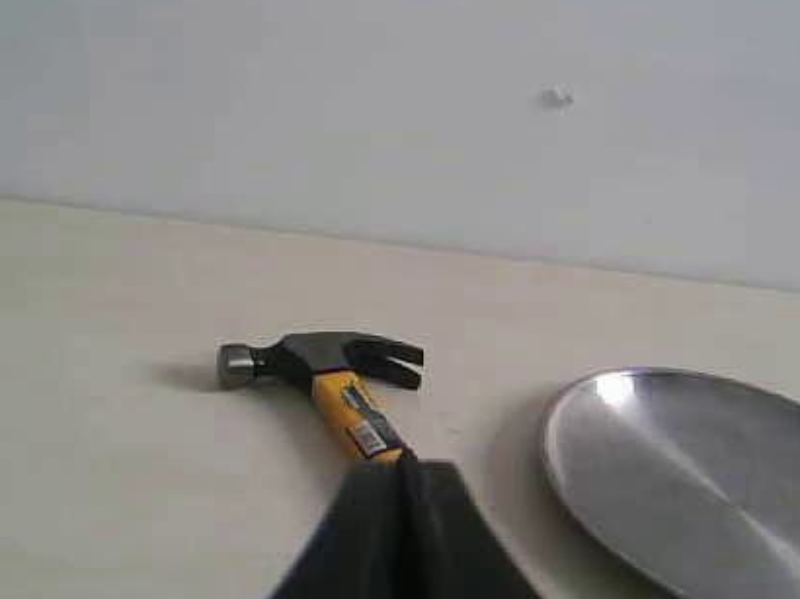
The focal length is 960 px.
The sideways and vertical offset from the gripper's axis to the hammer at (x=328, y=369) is 0.038 metres left and 0.148 metres down.
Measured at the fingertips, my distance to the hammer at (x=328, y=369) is 0.379 metres.
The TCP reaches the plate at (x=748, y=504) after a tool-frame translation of 0.174 metres right, 0.205 metres down and 0.312 metres forward.
